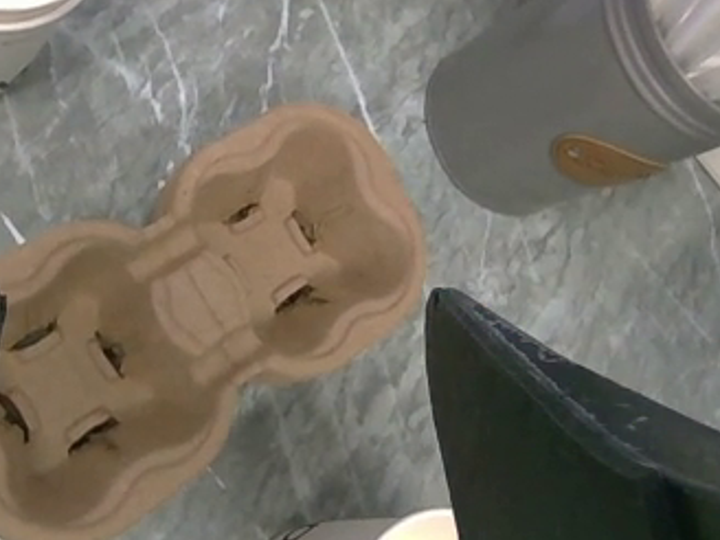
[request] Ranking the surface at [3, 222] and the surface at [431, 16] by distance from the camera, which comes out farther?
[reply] The surface at [431, 16]
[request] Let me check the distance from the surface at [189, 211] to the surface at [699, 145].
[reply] 223 millimetres
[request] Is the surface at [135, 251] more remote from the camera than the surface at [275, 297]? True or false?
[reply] False
